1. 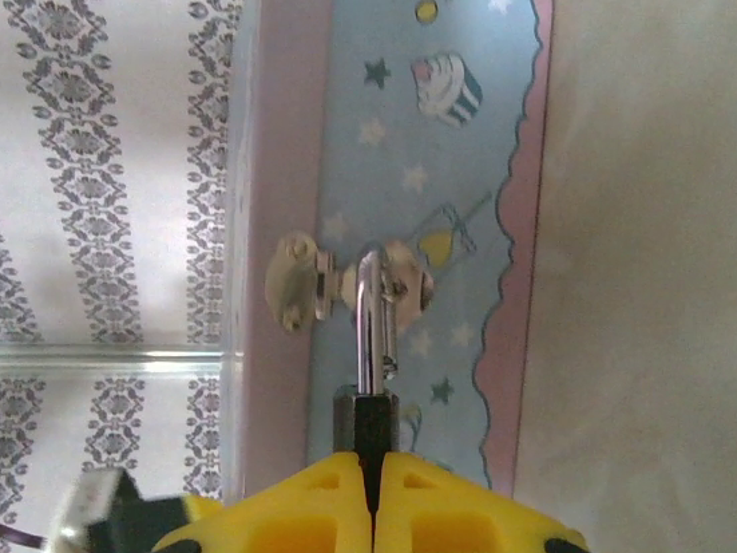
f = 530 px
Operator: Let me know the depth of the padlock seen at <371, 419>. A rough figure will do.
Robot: 4 inches
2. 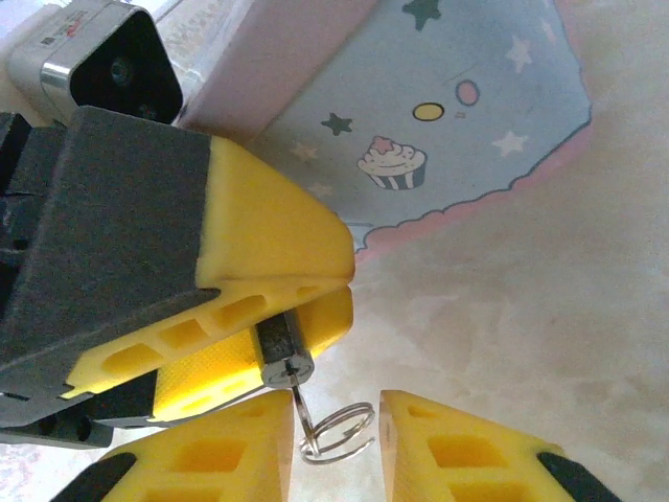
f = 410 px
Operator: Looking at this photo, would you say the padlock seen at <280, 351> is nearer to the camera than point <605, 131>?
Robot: yes
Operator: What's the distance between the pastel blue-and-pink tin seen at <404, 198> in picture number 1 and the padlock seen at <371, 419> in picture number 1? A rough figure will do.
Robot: 2 inches
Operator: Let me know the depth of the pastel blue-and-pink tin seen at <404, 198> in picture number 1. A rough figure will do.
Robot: 5 inches
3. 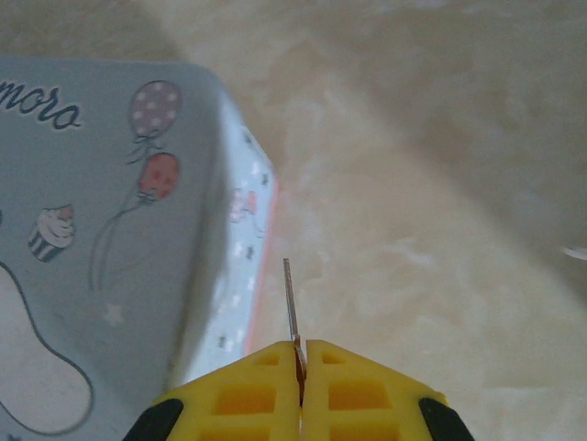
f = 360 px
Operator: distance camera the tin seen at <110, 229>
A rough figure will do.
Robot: 4 inches
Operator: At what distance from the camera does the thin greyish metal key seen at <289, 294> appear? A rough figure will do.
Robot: 6 inches
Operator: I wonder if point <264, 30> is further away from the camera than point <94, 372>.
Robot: yes
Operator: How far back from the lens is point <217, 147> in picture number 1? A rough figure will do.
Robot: 21 inches
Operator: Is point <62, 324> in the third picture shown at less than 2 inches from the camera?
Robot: no
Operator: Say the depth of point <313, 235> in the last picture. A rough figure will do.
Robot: 6 inches
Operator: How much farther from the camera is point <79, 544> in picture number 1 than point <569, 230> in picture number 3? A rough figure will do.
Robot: 5 inches
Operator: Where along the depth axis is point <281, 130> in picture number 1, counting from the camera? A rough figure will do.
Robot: 5 inches
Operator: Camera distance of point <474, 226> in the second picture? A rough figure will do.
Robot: 6 inches
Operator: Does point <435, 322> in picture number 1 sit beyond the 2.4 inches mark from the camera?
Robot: yes
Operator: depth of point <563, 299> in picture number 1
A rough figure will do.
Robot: 5 inches
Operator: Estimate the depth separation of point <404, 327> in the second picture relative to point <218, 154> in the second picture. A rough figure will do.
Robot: 3 inches
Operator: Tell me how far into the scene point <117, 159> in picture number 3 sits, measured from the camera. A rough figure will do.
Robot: 4 inches
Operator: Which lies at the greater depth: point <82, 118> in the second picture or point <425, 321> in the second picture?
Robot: point <425, 321> in the second picture
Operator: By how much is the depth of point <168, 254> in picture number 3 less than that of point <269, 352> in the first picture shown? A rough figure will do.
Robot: 1 inch
